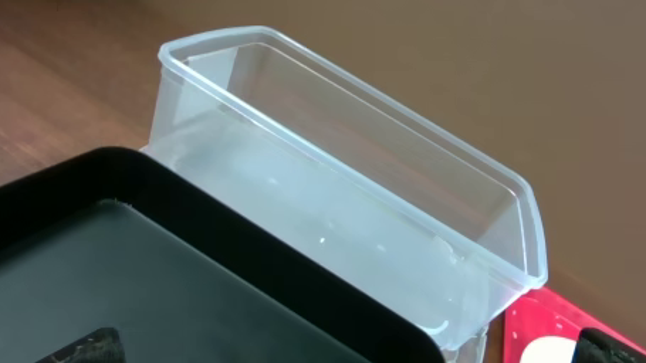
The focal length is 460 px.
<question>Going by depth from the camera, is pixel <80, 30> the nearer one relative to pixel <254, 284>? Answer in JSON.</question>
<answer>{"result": false}</answer>
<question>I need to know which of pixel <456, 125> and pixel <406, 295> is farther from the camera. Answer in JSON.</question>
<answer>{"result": "pixel <456, 125>"}</answer>
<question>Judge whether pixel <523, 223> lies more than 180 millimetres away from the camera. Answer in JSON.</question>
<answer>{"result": true}</answer>
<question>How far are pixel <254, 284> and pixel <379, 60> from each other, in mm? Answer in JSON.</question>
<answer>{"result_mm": 367}</answer>
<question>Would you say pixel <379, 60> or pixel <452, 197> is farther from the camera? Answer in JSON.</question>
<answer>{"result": "pixel <379, 60>"}</answer>
